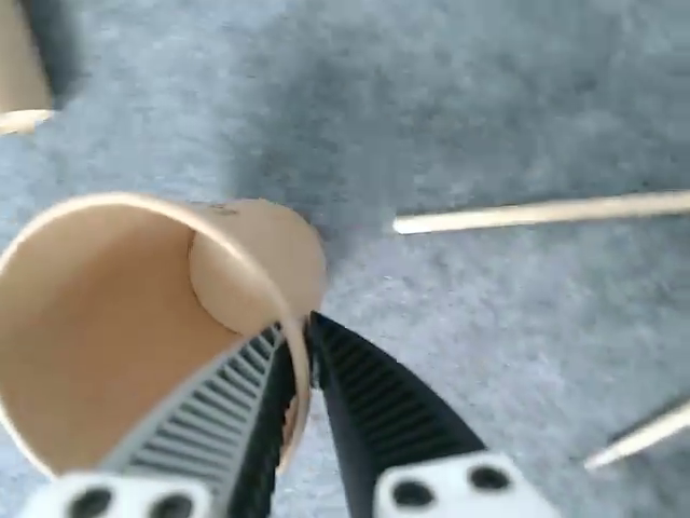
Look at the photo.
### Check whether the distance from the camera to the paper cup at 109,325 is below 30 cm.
Yes

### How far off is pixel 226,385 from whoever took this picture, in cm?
10.0 cm

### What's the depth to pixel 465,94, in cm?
18.2 cm

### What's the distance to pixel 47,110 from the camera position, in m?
0.212 m

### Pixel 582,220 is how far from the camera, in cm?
18.0 cm

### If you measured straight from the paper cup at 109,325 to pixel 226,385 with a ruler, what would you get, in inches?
3.5 in

